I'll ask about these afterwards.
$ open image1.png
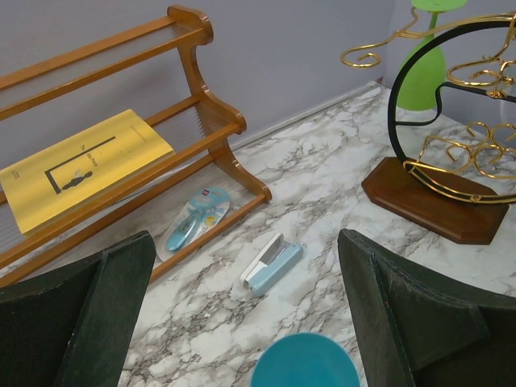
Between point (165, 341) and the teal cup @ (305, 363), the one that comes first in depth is the teal cup @ (305, 363).
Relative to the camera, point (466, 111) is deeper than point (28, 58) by 24.7cm.
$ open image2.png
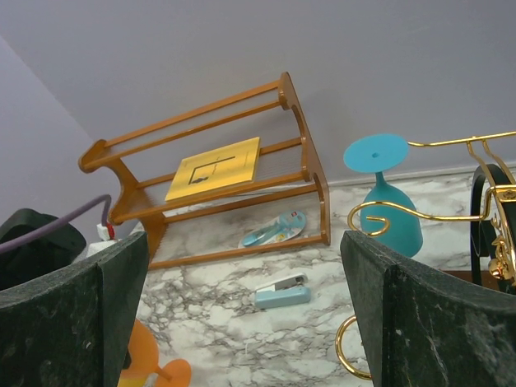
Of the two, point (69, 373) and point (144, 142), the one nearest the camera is point (69, 373).
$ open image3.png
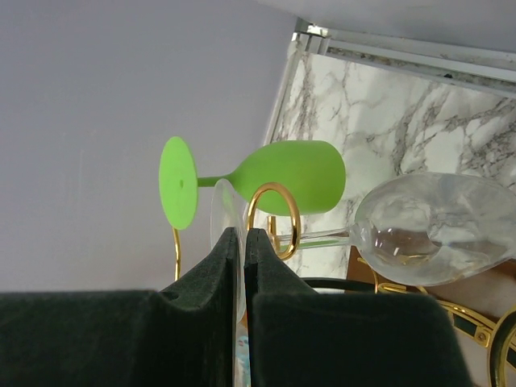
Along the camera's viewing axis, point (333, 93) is 45.4cm out.
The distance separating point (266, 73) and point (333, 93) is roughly 13.4cm.
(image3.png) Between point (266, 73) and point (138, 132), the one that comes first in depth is point (138, 132).
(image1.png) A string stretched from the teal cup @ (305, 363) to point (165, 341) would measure 24.0cm.
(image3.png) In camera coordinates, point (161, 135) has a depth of 48.2cm.
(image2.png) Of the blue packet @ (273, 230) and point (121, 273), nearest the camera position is point (121, 273).
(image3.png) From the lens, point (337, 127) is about 45.0cm away.
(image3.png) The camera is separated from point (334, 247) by 46.1cm.
